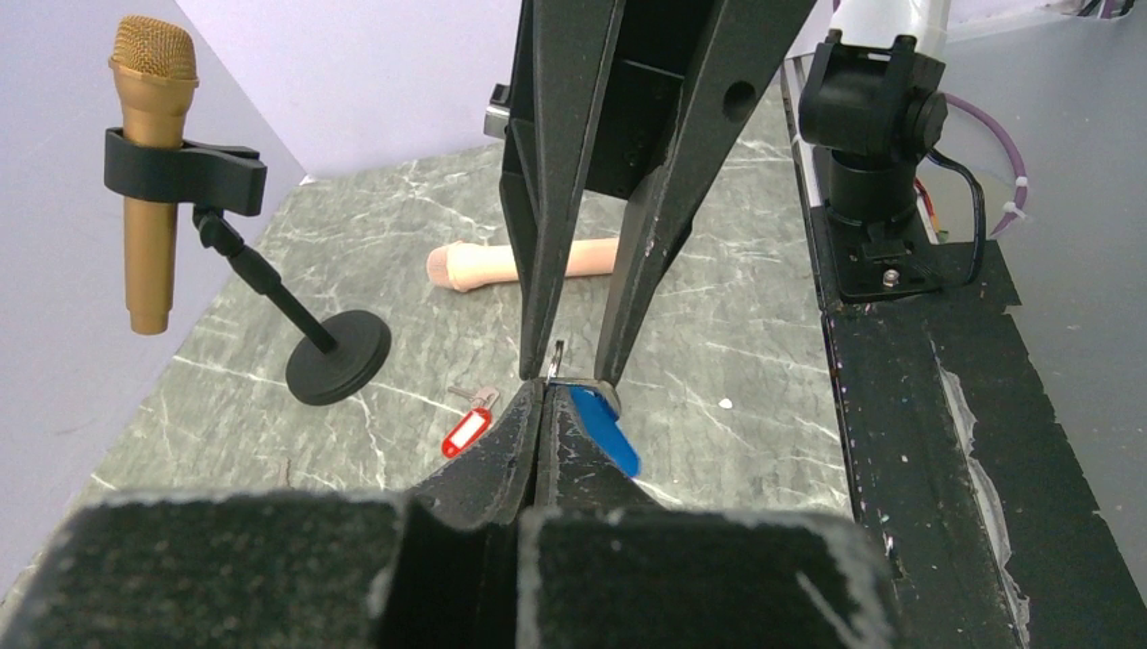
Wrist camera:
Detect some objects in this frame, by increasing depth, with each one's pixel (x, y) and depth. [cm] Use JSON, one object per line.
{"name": "gold microphone", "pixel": [152, 61], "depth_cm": 37.4}
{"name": "black microphone stand", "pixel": [340, 354], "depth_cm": 56.8}

